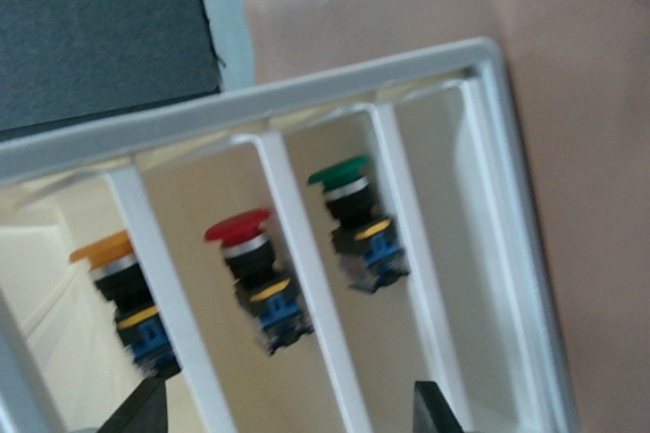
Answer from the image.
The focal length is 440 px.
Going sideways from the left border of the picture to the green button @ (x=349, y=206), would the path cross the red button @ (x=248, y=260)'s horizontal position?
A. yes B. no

A

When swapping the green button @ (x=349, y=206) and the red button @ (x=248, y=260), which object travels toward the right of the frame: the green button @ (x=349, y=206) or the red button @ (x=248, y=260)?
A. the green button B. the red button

B

